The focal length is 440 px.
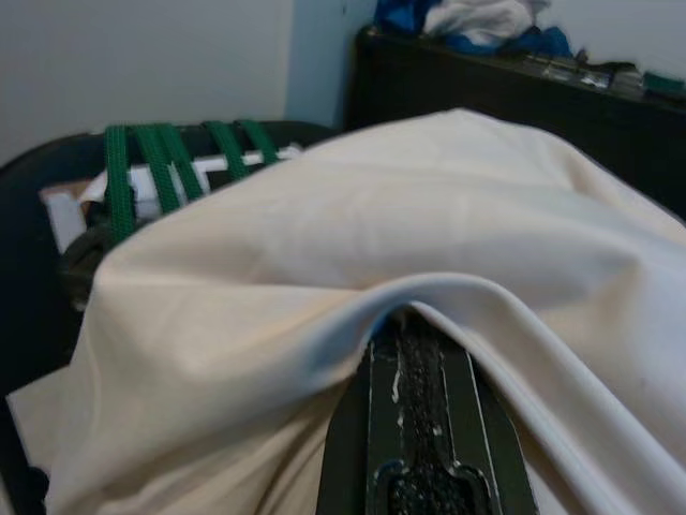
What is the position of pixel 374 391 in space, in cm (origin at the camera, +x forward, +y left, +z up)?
(7.5, -0.5, -2.3)

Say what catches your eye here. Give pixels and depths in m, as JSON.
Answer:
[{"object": "fabric", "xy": [323, 247], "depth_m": 0.106}]

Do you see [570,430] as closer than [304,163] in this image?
Yes

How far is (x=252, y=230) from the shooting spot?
0.372 ft

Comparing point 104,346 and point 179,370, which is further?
point 104,346

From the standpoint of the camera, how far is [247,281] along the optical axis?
111mm

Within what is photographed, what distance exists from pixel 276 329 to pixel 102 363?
5.5 cm

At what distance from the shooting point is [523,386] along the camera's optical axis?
8.1 centimetres

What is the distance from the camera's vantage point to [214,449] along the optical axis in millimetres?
93

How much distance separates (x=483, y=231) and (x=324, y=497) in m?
0.06

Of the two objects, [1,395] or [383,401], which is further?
[1,395]

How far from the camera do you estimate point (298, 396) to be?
88 millimetres

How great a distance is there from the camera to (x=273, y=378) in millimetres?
87

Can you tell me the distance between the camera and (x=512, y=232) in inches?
3.66

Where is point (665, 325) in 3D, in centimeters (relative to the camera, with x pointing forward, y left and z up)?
(8.2, -6.0, -1.3)

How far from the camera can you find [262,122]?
436 millimetres

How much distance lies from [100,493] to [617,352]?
0.12 meters

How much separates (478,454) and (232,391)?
0.159 ft
